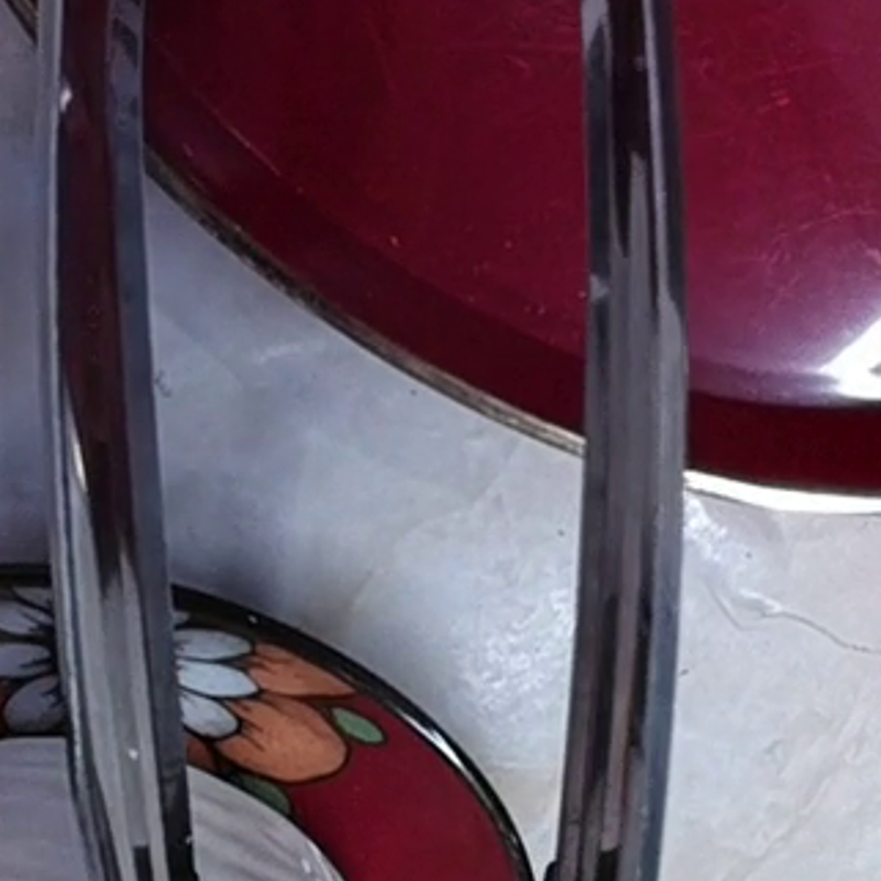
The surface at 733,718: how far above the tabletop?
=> 0.0 centimeters.
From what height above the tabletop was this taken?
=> 14.6 centimeters.
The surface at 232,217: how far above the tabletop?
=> 2.6 centimeters.
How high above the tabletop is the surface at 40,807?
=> 3.1 centimeters.
